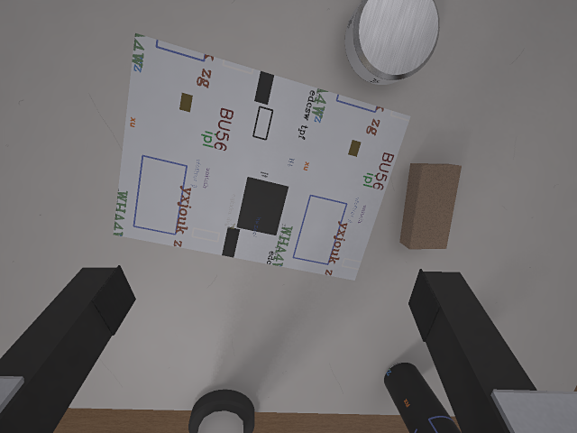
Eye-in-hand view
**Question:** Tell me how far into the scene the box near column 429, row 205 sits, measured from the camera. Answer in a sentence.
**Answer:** It's 324 mm away.

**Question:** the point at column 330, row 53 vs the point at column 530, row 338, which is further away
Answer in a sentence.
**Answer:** The point at column 530, row 338 is the farther one.

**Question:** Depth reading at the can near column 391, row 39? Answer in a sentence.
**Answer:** Its depth is about 265 mm.

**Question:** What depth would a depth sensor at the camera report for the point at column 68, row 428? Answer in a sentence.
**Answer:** It's about 1498 mm away.

